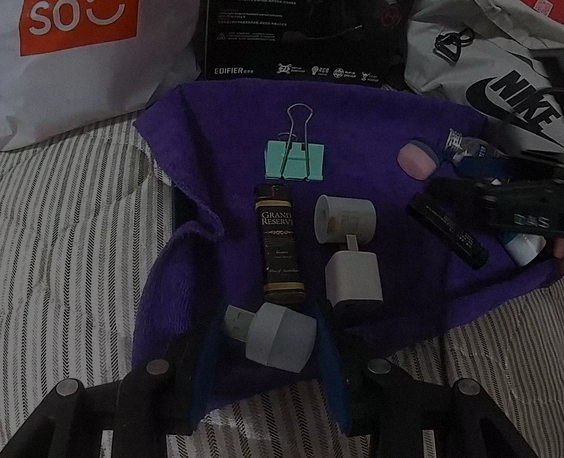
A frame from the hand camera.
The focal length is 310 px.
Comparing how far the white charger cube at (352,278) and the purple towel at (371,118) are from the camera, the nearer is the white charger cube.
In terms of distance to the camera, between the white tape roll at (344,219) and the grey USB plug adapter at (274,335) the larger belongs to the white tape roll.
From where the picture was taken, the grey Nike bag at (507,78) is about 25cm away.
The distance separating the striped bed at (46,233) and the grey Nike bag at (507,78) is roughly 46cm.
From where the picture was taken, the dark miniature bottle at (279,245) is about 18cm away.
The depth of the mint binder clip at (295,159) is 21cm.
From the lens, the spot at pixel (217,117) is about 22cm away.
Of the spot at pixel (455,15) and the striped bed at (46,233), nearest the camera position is the striped bed at (46,233).
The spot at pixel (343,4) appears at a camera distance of 23cm.
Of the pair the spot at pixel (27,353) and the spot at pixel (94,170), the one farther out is the spot at pixel (94,170).
